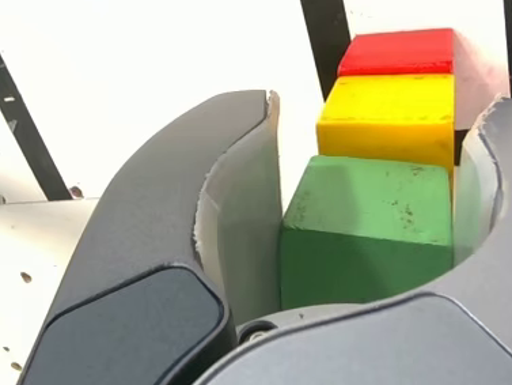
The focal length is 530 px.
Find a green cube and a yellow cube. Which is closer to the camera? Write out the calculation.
Green cube: at (366, 234), depth ≈ 11.5 cm
Yellow cube: at (378, 117), depth ≈ 14.6 cm
Comparison: 11.5 < 14.6
Closer to the camera: green cube
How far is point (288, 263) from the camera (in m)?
0.121
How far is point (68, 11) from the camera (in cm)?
26.0
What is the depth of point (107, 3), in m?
0.252
